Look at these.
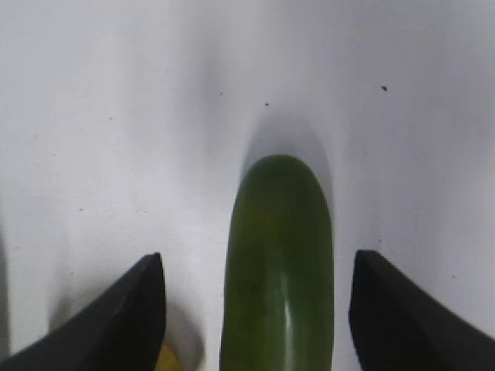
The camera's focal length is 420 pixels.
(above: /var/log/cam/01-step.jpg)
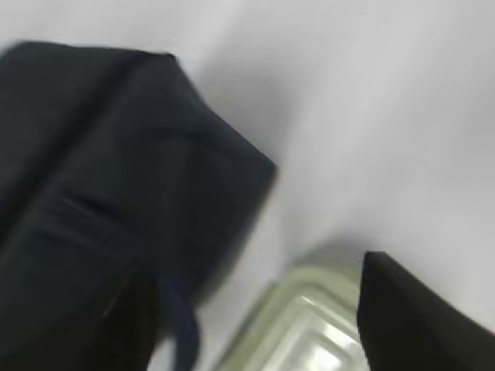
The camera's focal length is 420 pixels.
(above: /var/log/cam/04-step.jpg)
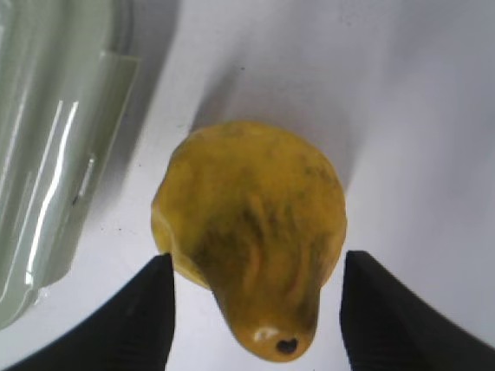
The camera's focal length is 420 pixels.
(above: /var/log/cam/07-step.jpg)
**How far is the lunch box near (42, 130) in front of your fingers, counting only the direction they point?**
approximately 2.4cm

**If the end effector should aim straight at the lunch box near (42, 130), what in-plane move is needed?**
left by 6.2cm, up by 3.8cm

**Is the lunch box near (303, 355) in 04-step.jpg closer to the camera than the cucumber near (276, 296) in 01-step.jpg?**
nope

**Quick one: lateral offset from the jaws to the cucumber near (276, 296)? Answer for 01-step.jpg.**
right by 0.7cm

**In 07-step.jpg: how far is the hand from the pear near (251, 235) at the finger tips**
approximately 1.4cm

